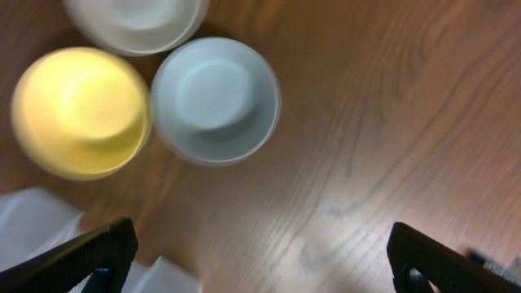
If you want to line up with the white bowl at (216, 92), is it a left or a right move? left
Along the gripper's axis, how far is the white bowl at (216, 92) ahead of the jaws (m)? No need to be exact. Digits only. 0.22
